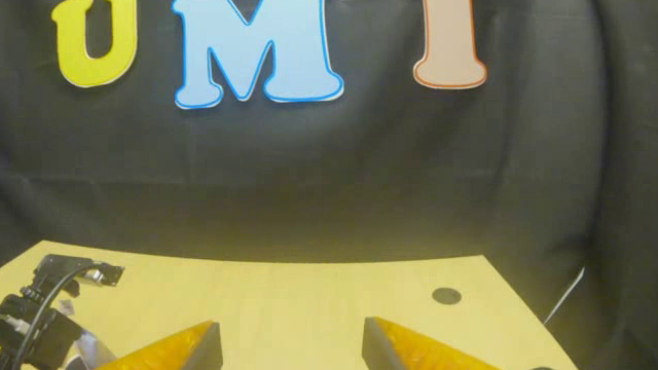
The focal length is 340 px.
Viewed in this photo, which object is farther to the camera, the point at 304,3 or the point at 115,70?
the point at 115,70

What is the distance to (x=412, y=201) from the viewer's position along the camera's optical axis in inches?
25.24

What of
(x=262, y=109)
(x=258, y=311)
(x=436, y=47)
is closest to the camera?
(x=258, y=311)

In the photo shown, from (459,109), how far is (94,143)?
83.7cm

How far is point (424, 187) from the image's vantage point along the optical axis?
63.2 centimetres

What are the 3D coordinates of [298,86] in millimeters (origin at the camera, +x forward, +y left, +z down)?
(592, 54, -209)

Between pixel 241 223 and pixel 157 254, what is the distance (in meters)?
0.257

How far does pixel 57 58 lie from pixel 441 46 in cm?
95.6

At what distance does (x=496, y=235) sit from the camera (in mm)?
639

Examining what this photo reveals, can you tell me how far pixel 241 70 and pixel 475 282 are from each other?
64.3cm

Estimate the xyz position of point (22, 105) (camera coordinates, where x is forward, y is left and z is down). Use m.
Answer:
(0.629, 0.900, -0.277)

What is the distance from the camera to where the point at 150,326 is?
0.396 m

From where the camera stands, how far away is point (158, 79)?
635mm

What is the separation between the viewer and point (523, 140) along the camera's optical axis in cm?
56.8

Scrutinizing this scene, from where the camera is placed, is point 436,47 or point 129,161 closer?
point 436,47

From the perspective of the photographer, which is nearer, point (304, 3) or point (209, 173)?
point (304, 3)

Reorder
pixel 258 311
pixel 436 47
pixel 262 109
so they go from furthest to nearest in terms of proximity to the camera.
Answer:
pixel 262 109, pixel 436 47, pixel 258 311

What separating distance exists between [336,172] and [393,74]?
0.236m

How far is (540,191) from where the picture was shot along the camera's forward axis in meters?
0.576

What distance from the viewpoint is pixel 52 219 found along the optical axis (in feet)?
2.293

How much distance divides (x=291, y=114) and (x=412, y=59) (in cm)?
26.0

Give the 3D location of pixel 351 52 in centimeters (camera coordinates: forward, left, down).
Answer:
(56.2, -4.6, -27.4)

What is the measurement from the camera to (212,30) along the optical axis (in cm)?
58.9
